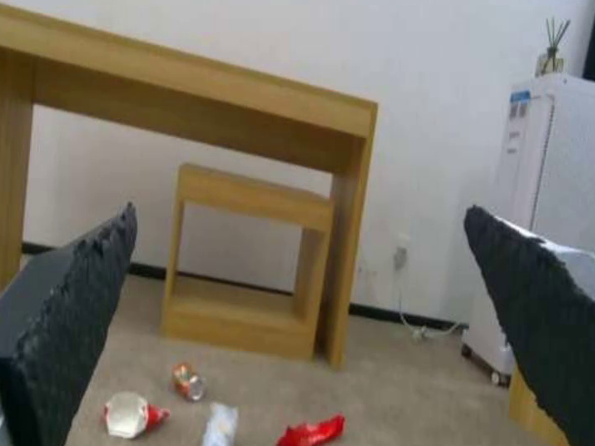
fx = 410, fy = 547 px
Find a white cabinet. Give the pixel, then the depth in m. Write "n/a" for anything that's not in the picture.
569,200, 1.71 metres
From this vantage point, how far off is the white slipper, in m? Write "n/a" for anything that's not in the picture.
n/a
